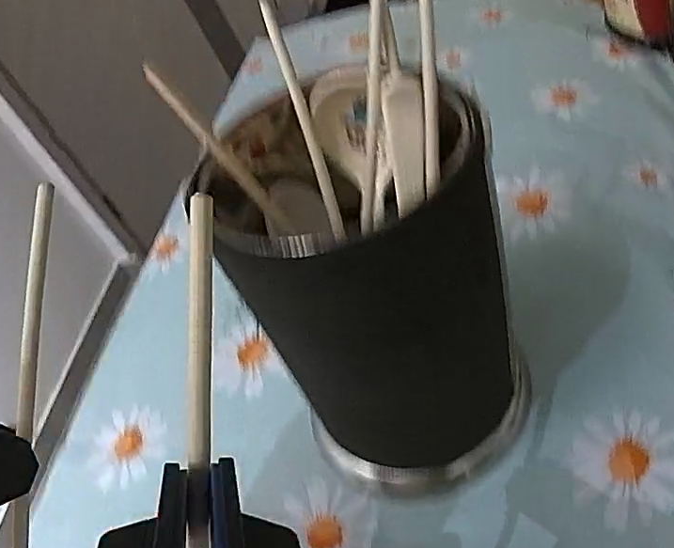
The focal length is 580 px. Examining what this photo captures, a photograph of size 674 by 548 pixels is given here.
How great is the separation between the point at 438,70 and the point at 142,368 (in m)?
0.38

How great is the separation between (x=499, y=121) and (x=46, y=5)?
126.0 centimetres

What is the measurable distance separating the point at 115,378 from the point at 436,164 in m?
0.28

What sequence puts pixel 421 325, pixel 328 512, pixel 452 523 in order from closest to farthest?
pixel 421 325 → pixel 452 523 → pixel 328 512

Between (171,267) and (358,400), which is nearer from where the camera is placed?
(358,400)

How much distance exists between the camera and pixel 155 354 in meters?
0.39

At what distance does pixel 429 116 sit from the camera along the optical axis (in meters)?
0.20

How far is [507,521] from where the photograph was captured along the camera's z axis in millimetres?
243

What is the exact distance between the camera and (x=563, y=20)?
1.720 ft

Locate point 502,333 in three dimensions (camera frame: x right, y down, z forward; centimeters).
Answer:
(6.8, 2.2, 22.8)

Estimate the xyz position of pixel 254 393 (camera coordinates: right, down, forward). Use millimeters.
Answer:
(-49, 71, 339)

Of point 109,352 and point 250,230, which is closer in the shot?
point 250,230

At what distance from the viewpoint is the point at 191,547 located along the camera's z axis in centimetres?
11.3

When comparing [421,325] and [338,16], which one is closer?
[421,325]

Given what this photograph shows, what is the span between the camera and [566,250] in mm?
338

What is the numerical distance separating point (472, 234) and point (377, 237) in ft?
0.13

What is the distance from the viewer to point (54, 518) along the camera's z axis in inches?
12.28

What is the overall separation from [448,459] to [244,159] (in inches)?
6.41

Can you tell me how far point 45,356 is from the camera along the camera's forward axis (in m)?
1.58

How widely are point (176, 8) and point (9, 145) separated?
2.303ft

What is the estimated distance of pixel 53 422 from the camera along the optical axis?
154.3cm

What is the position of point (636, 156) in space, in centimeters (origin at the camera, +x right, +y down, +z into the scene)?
(22.0, -8.7, 37.1)

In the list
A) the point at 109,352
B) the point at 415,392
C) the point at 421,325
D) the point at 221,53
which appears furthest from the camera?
the point at 221,53
